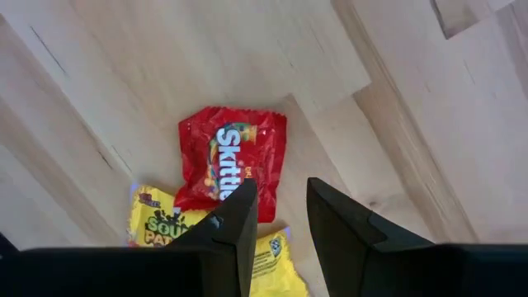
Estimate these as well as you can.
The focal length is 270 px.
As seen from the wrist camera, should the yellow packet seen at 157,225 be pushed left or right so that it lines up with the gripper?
Right

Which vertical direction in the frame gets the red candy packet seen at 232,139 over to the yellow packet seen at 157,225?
Down

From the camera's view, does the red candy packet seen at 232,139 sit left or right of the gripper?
Left

